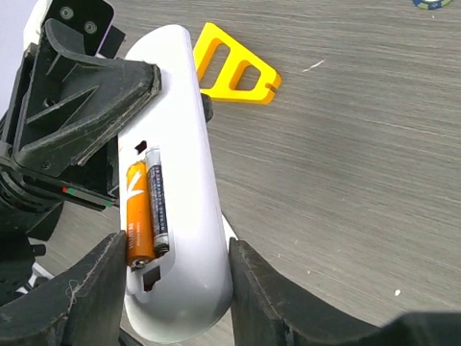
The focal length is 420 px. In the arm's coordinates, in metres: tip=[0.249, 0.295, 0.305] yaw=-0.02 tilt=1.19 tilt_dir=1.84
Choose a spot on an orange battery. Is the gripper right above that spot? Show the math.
Orange battery: at (139, 209)
Where the gripper would land: (177, 247)
Offset right in the image ≈ -0.012 m
Offset up in the image ≈ 0.015 m
Image right, in the arm's axes = (cos(yaw), sin(yaw)) = (cos(-0.02), sin(-0.02)) = (1.000, -0.020)
Image up, in the arm's axes = (-sin(yaw), cos(yaw)) = (0.020, 1.000)
Move = offset right · image right + offset up · image up = -0.012 · (1.000, -0.020) + 0.015 · (0.020, 1.000) = (-0.012, 0.015) m
Target = tip + move = (0.249, 0.295) + (-0.012, 0.015) = (0.237, 0.310) m
Distance to move = √((-0.012)² + 0.015²) = 0.019 m
Lined up (within 0.02 m)? 0.019 < 0.02, so yes
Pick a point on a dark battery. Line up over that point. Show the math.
Dark battery: at (154, 153)
Where the gripper would land: (177, 247)
Offset right in the image ≈ -0.011 m
Offset up in the image ≈ 0.038 m
Image right, in the arm's axes = (cos(yaw), sin(yaw)) = (cos(-0.02), sin(-0.02)) = (1.000, -0.020)
Image up, in the arm's axes = (-sin(yaw), cos(yaw)) = (0.020, 1.000)
Move = offset right · image right + offset up · image up = -0.011 · (1.000, -0.020) + 0.038 · (0.020, 1.000) = (-0.010, 0.038) m
Target = tip + move = (0.249, 0.295) + (-0.010, 0.038) = (0.239, 0.333) m
Distance to move = √((-0.010)² + 0.038²) = 0.039 m
Lined up before the move (within 0.02 m)? 0.039 ≥ 0.02, so no
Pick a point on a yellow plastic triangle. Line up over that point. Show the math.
Yellow plastic triangle: at (224, 92)
Where the gripper would land: (177, 247)
Offset right in the image ≈ -0.130 m, ignoring height (the point only appears right of the landing spot because of the viewpoint)
Offset up in the image ≈ 0.208 m
Image right, in the arm's axes = (cos(yaw), sin(yaw)) = (cos(-0.02), sin(-0.02)) = (1.000, -0.020)
Image up, in the arm's axes = (-sin(yaw), cos(yaw)) = (0.020, 1.000)
Move = offset right · image right + offset up · image up = -0.130 · (1.000, -0.020) + 0.208 · (0.020, 1.000) = (-0.126, 0.211) m
Target = tip + move = (0.249, 0.295) + (-0.126, 0.211) = (0.123, 0.506) m
Distance to move = √((-0.126)² + 0.211²) = 0.246 m
Lined up before the move (within 0.02 m)? 0.246 ≥ 0.02, so no
